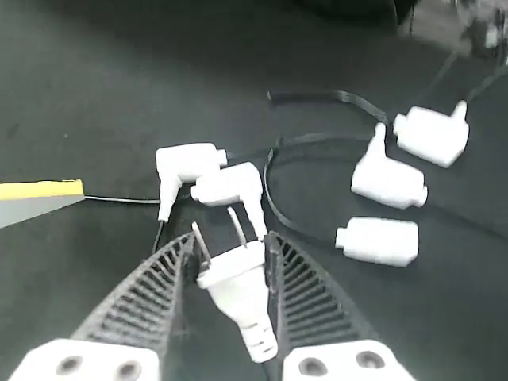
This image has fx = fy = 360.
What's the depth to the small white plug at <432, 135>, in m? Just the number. 0.301
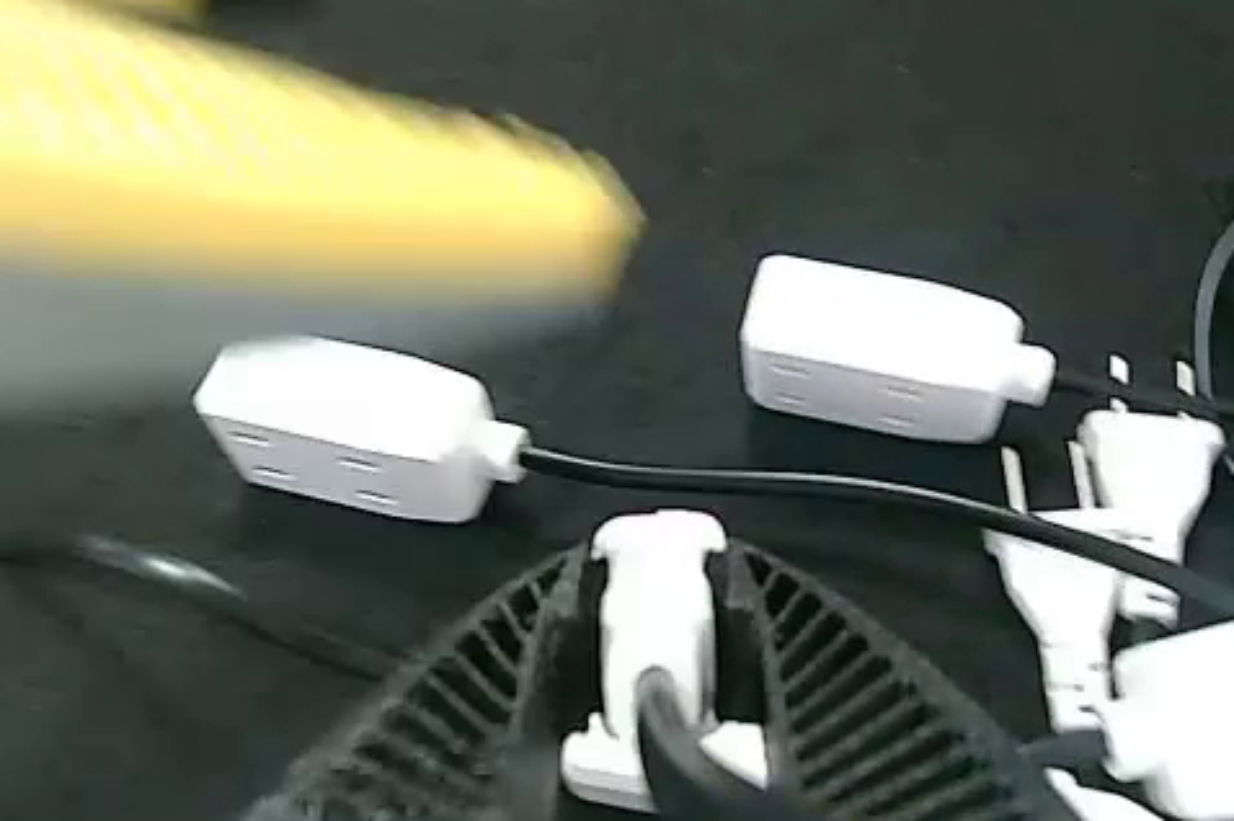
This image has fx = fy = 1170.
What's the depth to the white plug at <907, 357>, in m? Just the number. 0.208
